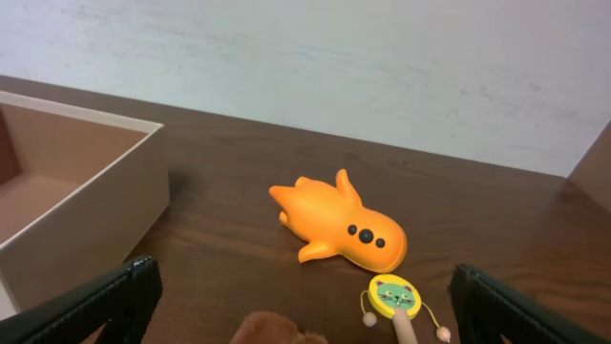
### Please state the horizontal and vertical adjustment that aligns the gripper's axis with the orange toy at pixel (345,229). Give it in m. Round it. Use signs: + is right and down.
(0.04, 0.11)

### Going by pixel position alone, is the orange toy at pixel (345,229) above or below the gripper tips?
above

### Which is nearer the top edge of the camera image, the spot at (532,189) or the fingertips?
the spot at (532,189)

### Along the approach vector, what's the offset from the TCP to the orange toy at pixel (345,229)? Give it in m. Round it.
0.18

